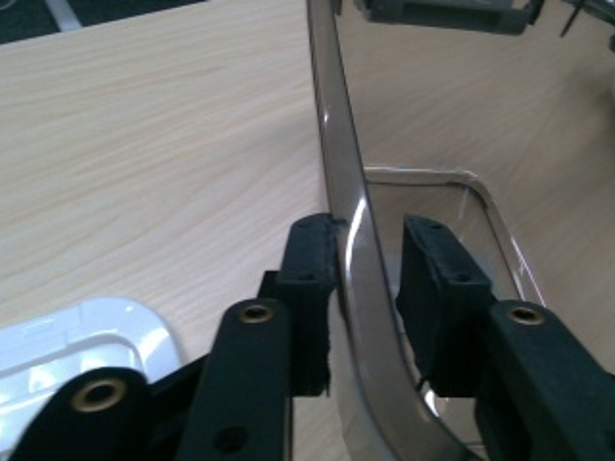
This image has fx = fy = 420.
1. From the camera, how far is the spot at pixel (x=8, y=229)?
Roughly 25 cm.
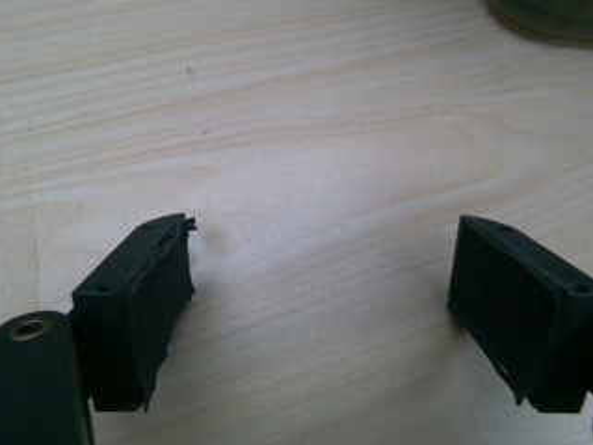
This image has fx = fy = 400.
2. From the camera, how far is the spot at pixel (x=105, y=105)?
Roughly 14 cm.
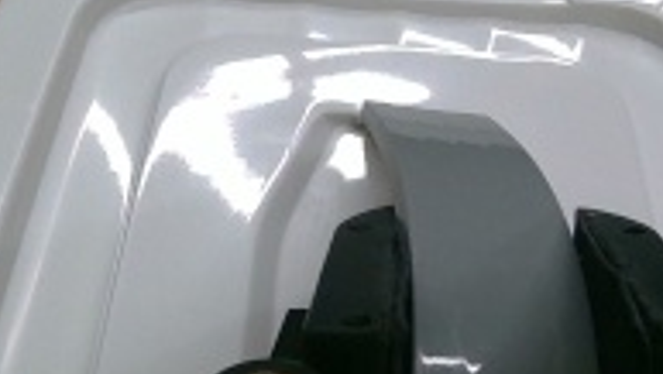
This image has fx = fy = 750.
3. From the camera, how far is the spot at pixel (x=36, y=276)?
Roughly 13 cm.
